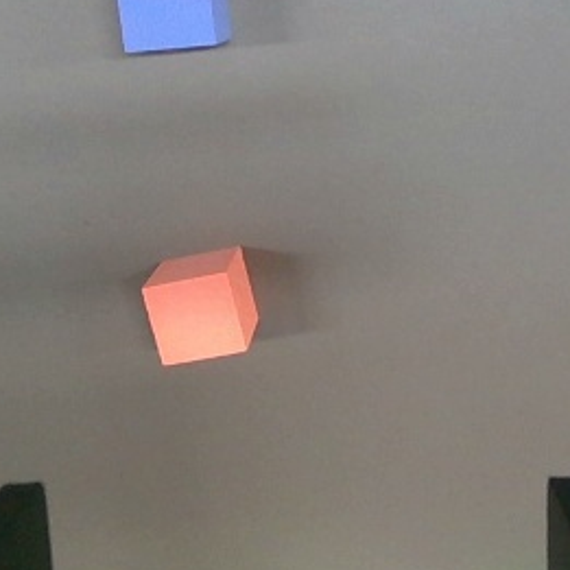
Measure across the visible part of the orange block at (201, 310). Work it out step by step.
True size ≈ 7.2 cm
Endpoints: (191, 257), (210, 356)
Size in pixels = √((210 − 191)² + (356 − 257)²) = 101 px
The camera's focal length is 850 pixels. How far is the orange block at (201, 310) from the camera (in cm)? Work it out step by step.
Distance = focal length × true size / size in pixels = 850 × 7.2 / 101 = 60.6 cm
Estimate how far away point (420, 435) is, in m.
0.674
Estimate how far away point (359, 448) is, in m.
0.679
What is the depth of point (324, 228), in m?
0.633
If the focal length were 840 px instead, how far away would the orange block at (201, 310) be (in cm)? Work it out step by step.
Distance = focal length × true size / size in pixels = 840 × 7.2 / 101 = 59.9 cm
